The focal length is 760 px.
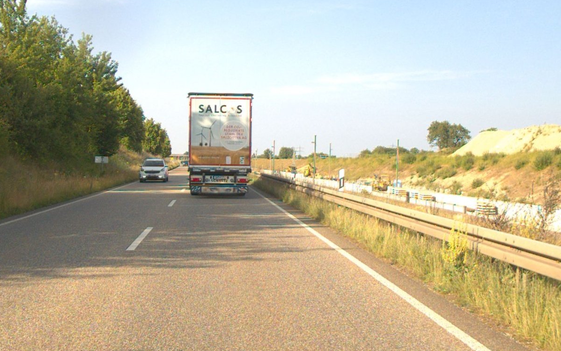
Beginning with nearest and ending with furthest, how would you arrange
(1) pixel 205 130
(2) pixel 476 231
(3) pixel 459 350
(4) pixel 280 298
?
(3) pixel 459 350, (4) pixel 280 298, (2) pixel 476 231, (1) pixel 205 130

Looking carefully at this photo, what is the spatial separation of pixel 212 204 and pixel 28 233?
1104 cm

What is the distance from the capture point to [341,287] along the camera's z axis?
30.7ft

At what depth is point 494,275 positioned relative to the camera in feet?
26.6

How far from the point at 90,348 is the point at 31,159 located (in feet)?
120

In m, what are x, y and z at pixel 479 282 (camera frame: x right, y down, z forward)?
(2.19, 1.12, 8.54)

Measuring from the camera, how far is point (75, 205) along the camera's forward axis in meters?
25.6

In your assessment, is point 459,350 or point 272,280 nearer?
point 459,350

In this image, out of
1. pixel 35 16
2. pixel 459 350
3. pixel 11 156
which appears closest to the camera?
pixel 459 350

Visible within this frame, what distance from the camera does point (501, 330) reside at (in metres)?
7.32

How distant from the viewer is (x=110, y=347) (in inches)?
245

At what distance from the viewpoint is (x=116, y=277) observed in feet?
32.4

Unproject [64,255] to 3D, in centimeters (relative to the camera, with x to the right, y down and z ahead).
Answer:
(-354, 124, 1219)

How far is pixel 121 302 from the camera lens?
26.7 feet

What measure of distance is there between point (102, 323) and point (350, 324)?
7.77ft

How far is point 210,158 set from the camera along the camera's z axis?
2957 centimetres

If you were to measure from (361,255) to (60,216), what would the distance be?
36.2ft

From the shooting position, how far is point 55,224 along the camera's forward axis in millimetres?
18105

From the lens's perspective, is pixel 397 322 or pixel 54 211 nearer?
pixel 397 322

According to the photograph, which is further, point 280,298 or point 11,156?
point 11,156

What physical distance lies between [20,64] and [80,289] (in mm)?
34328

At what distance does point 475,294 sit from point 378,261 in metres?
3.48

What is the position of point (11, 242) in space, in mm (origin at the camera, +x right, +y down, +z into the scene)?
(-5097, 1215, 14085)
